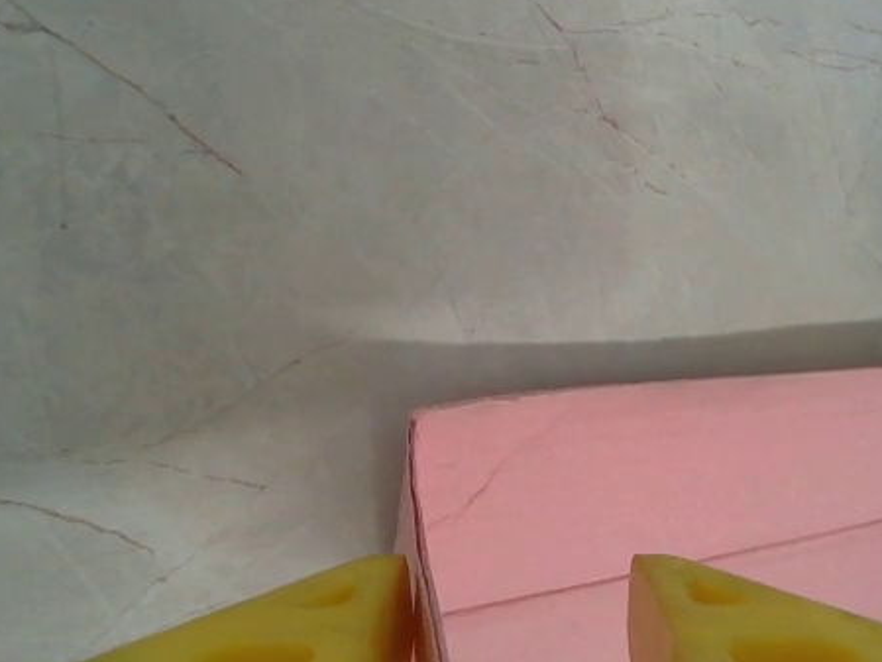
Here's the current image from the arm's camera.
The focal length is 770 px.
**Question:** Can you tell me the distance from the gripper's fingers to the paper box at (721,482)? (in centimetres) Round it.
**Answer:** ~7 centimetres

